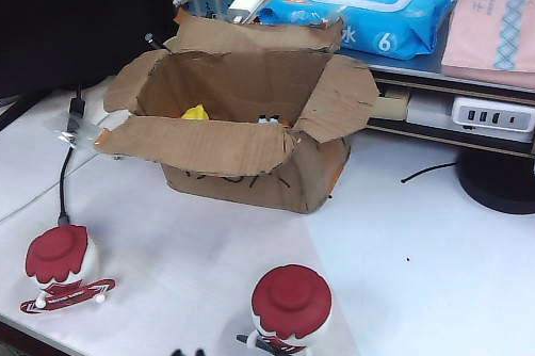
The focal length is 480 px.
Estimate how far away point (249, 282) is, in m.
0.48
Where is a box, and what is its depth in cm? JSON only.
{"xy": [246, 73], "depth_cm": 54.7}
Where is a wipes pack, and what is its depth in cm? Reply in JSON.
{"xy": [391, 9], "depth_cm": 51.2}
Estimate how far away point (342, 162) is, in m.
0.56
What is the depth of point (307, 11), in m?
0.55
